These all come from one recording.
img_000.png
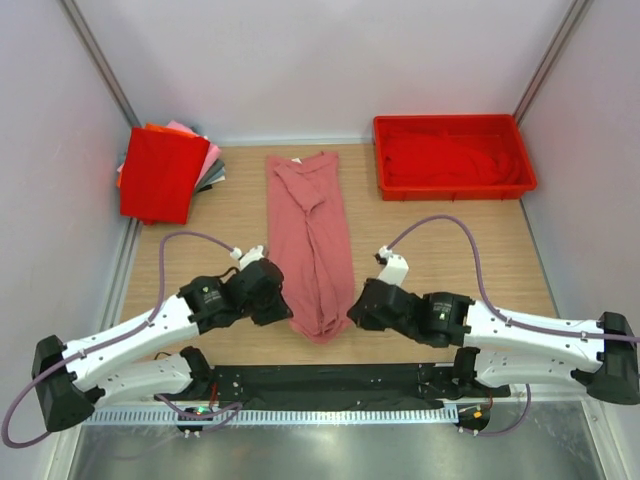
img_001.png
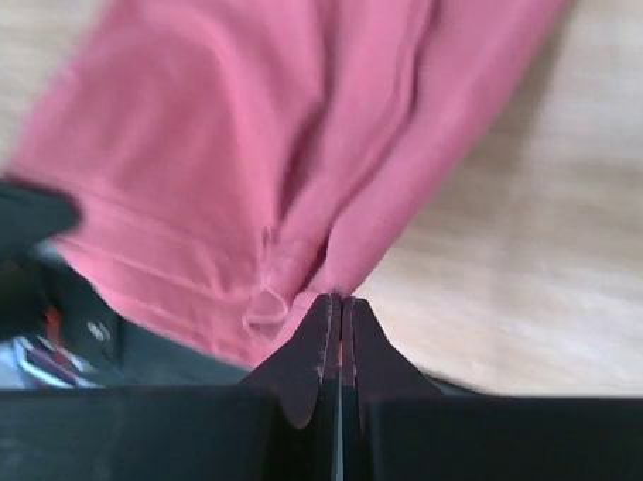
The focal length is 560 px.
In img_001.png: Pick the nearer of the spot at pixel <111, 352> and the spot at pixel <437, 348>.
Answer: spot at pixel <437, 348>
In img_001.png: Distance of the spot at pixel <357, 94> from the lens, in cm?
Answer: 24.8
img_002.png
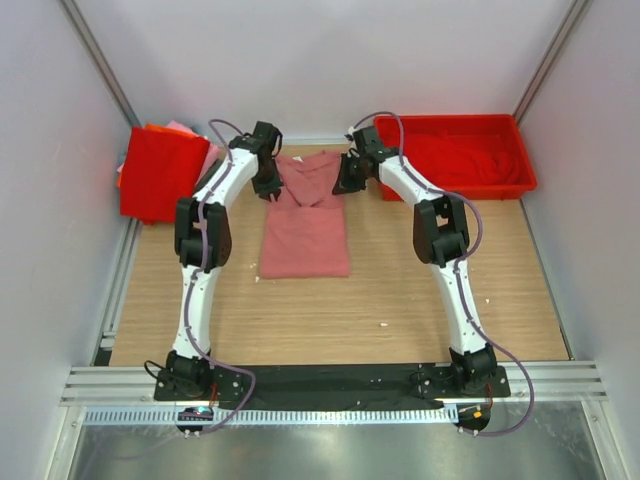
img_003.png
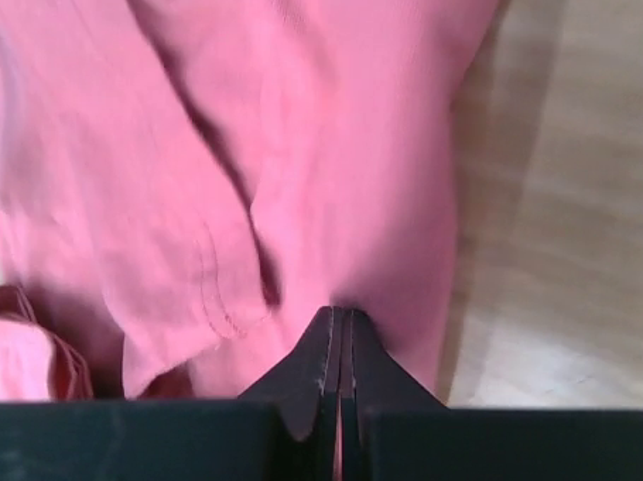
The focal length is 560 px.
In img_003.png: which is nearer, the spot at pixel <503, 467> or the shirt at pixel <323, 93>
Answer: spot at pixel <503, 467>
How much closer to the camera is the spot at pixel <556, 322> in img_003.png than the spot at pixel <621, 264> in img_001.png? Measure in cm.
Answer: 7.9
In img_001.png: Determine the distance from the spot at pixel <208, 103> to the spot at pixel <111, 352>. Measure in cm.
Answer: 24.1
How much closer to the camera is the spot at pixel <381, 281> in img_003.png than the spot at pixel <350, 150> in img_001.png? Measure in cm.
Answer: 10.5
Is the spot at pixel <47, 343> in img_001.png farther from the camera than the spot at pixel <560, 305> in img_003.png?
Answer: yes
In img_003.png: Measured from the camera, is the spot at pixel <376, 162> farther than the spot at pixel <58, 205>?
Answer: no
